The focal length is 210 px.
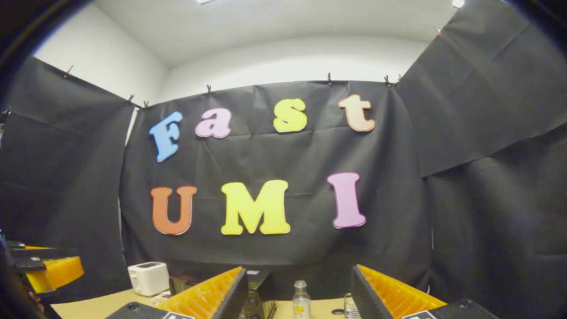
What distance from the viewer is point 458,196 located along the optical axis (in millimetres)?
660

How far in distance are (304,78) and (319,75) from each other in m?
0.117

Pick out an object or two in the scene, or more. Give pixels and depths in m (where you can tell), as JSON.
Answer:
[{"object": "small glass bottle", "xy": [301, 303]}, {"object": "jar", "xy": [352, 308]}, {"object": "oven", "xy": [255, 301], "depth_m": 0.484}]

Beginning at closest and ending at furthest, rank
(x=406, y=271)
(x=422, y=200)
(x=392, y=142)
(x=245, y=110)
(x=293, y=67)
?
(x=406, y=271) < (x=422, y=200) < (x=392, y=142) < (x=245, y=110) < (x=293, y=67)

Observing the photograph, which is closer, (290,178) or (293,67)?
(290,178)

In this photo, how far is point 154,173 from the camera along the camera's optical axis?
1127mm

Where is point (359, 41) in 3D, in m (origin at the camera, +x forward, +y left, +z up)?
(2.084, -0.883, 1.702)

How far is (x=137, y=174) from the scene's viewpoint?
1.127 metres

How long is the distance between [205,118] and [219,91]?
0.872 feet

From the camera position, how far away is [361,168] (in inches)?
40.15

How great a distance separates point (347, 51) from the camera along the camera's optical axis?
1993mm

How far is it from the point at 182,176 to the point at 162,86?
1.826 meters

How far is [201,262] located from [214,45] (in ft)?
8.616

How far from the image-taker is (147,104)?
1345 millimetres

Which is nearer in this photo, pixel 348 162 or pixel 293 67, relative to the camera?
pixel 348 162

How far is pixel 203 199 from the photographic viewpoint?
1.046m

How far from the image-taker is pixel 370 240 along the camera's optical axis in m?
0.876

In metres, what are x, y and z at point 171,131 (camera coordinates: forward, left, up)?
(1.222, 0.723, 0.228)
